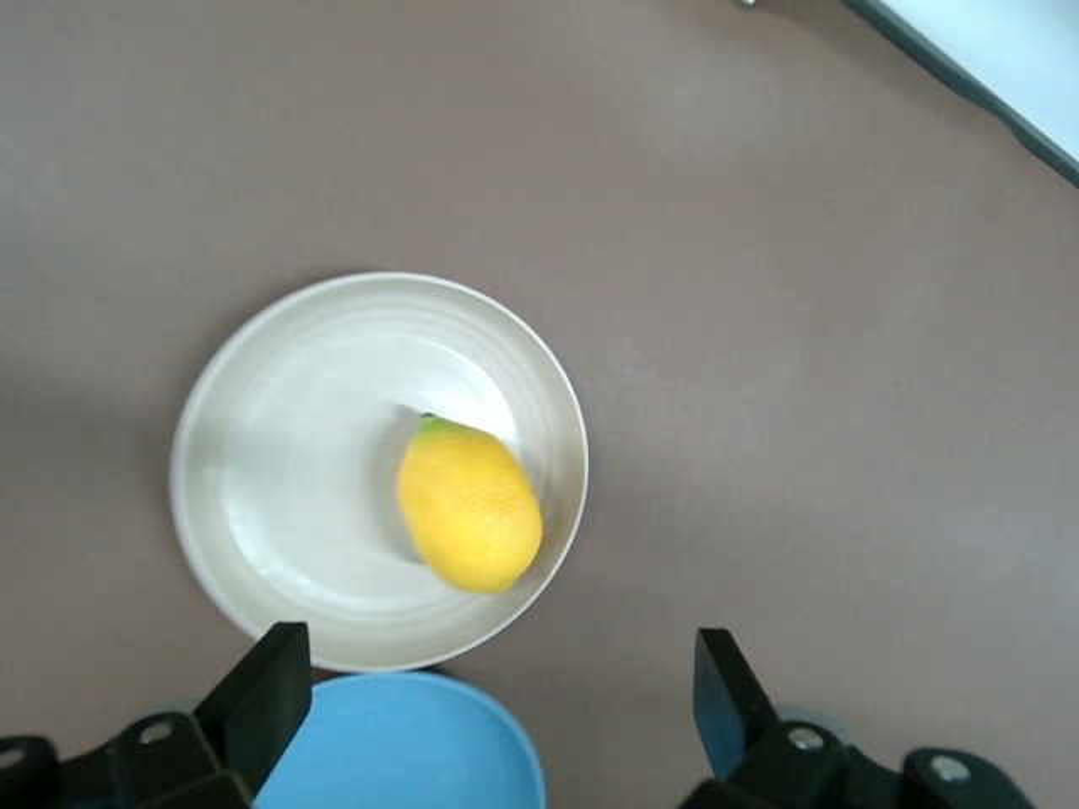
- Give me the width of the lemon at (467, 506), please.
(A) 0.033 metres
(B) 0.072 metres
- B
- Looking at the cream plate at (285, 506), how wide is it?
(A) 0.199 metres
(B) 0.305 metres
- A
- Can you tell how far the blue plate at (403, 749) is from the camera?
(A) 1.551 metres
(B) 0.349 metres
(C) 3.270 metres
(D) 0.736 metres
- B
